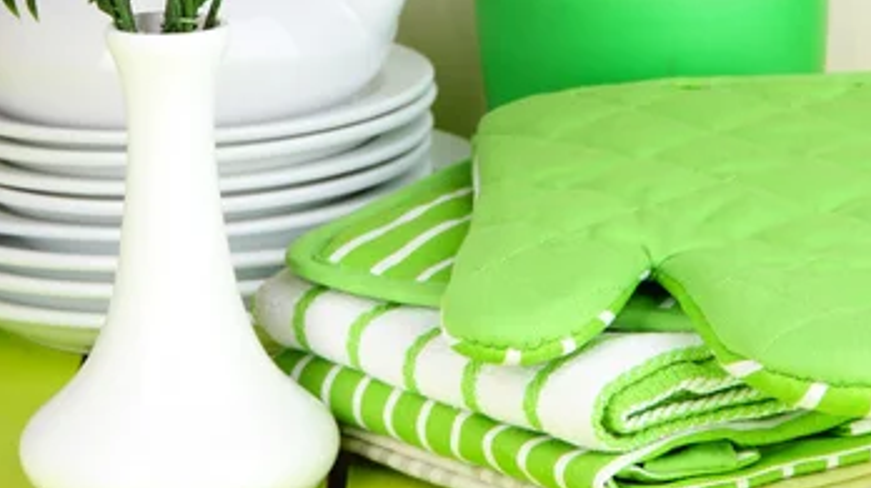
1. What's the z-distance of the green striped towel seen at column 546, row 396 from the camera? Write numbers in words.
Ninety-four centimetres
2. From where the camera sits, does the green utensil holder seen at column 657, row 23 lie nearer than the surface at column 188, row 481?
No
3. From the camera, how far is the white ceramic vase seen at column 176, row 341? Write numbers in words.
Ninety-eight centimetres
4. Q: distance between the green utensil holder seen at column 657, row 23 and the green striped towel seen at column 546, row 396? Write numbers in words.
Twenty-five centimetres
